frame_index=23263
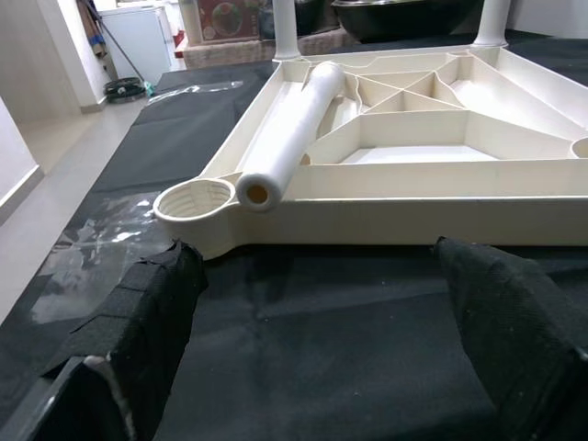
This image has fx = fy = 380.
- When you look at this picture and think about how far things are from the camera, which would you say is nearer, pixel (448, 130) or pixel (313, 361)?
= pixel (313, 361)
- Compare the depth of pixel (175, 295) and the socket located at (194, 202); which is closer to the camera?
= pixel (175, 295)
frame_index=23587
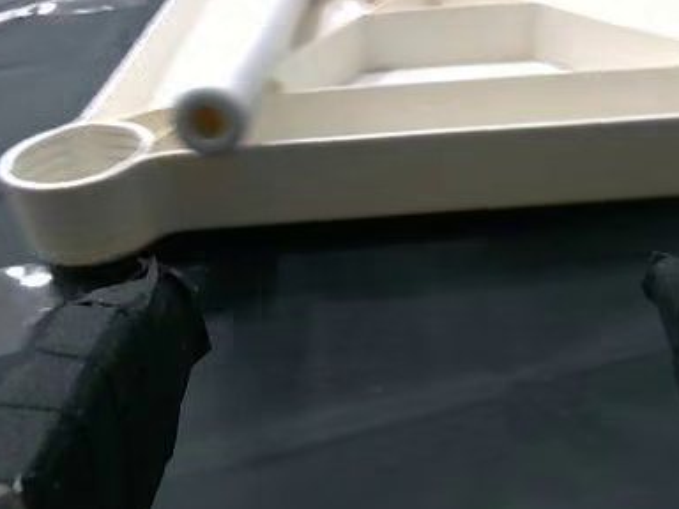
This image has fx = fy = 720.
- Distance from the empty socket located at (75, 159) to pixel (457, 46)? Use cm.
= 20.3
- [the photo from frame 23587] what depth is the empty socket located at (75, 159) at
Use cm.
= 27.3
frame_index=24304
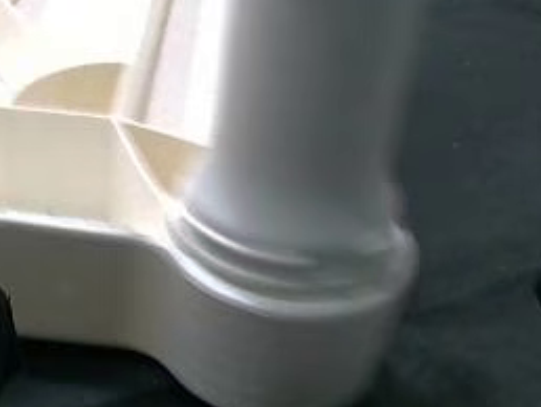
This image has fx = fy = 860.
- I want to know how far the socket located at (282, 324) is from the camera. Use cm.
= 16.9
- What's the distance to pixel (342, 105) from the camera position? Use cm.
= 15.6
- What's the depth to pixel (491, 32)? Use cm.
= 40.6
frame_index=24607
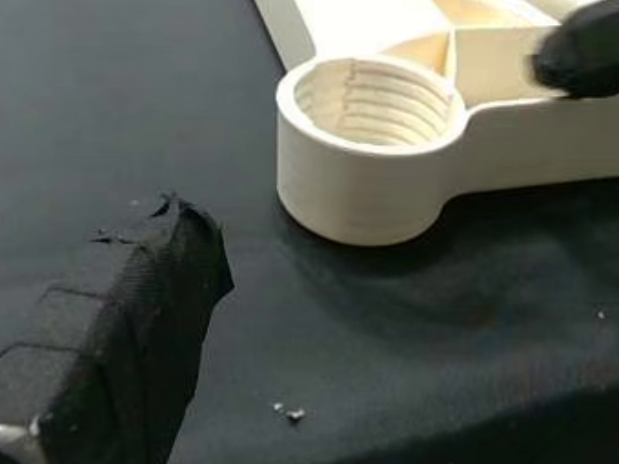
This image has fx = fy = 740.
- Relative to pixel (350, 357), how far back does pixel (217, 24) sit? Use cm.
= 13.0
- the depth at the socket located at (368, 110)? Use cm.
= 23.4
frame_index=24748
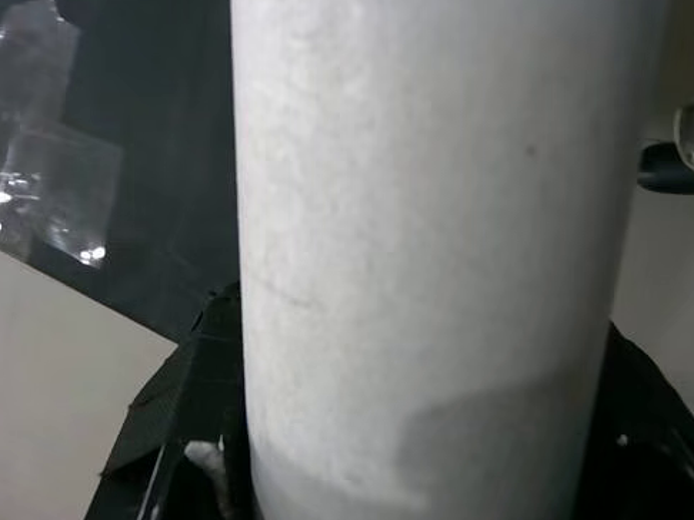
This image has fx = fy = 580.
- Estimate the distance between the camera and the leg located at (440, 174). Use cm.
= 4.9
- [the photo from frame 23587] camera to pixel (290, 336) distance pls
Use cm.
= 21.9
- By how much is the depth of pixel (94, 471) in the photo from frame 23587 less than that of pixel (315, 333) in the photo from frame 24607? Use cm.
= 11.9
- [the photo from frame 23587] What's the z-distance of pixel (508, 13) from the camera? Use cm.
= 36.3
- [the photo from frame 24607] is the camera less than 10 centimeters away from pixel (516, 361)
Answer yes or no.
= no
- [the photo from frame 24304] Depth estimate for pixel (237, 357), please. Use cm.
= 17.3
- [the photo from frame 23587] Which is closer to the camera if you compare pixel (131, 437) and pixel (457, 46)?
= pixel (131, 437)
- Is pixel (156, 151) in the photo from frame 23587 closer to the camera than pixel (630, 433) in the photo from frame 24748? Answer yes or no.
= no
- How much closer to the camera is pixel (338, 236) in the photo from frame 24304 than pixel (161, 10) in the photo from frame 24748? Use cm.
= 8.3
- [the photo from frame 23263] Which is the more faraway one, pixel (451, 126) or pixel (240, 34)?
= pixel (240, 34)
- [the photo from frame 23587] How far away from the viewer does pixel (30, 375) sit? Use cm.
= 7.4
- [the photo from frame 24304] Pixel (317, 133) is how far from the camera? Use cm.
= 15.9
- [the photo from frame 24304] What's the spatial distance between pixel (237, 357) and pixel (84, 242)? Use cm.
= 3.9
